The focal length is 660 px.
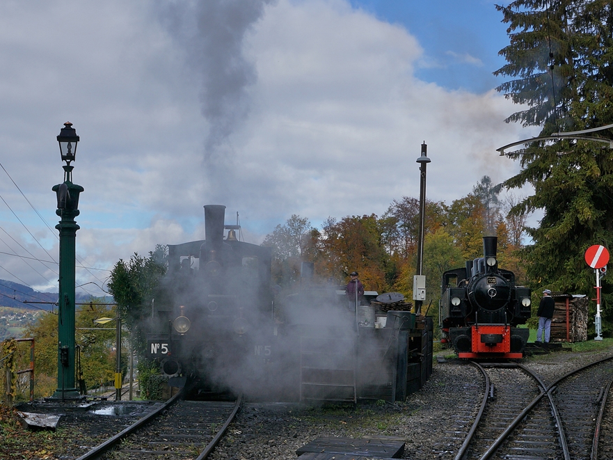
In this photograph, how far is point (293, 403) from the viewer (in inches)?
436

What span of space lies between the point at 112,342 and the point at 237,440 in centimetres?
5607

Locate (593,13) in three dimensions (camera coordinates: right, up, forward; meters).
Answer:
(12.02, 9.05, 26.79)

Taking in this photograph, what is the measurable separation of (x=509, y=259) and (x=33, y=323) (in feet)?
169

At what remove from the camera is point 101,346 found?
5728 cm

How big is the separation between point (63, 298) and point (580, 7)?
24.7 meters

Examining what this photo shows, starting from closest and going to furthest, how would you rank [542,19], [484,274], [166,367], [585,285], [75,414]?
1. [75,414]
2. [166,367]
3. [484,274]
4. [542,19]
5. [585,285]

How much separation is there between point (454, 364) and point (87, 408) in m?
10.4

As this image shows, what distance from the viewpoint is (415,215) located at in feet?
158

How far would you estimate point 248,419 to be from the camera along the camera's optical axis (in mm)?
9595

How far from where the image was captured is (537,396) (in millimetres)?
11183

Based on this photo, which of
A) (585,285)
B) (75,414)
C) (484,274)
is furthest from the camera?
(585,285)

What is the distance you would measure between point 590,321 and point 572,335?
316cm

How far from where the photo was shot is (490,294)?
17.6m

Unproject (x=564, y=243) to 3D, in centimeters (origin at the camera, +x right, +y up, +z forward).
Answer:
(1100, -57, 2758)

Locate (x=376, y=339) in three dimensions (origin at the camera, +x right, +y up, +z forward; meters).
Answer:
(1.18, -1.84, 11.09)

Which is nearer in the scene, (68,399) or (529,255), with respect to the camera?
(68,399)

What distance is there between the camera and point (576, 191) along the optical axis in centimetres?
2720

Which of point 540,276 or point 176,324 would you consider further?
point 540,276

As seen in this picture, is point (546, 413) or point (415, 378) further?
point (415, 378)

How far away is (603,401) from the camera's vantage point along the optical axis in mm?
10371

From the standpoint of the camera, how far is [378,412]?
410 inches

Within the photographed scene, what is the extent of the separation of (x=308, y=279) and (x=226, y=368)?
2791mm
